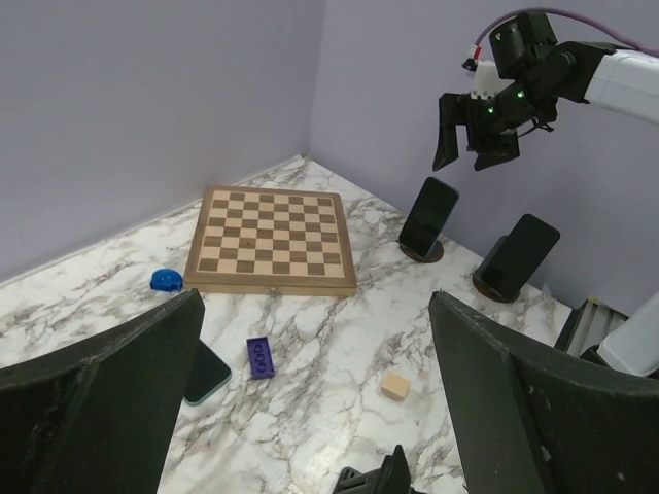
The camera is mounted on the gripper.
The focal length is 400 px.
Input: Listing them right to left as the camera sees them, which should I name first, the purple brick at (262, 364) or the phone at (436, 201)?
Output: The phone.
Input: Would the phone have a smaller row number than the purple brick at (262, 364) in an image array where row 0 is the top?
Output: Yes.
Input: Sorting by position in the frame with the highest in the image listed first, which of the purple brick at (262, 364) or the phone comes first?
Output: The phone.
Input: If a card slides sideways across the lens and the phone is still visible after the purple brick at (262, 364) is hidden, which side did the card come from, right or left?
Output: Left.
